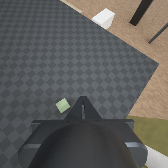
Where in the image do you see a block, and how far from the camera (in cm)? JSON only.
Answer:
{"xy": [63, 105], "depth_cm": 20.4}

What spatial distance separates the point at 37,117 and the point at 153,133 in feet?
2.298

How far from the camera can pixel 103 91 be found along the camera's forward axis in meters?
0.239

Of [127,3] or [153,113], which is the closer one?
[153,113]

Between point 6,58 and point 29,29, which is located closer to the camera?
point 6,58

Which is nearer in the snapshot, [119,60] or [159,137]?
[119,60]

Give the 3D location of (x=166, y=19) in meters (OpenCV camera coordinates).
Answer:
(1.823, -1.426, 1.663)

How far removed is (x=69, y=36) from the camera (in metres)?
0.307

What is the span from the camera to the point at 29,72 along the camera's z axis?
9.71 inches

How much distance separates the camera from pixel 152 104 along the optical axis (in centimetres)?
102.4

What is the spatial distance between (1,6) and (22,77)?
0.394 metres

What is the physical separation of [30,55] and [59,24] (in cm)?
18.6

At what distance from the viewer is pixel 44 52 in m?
0.276

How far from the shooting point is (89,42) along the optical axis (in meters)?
0.303

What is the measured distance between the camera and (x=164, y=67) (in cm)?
123.6

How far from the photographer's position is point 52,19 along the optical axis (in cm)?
33.6

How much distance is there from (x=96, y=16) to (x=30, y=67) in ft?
4.912

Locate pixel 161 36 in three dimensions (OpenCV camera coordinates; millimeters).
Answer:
(1510, -929, 1473)
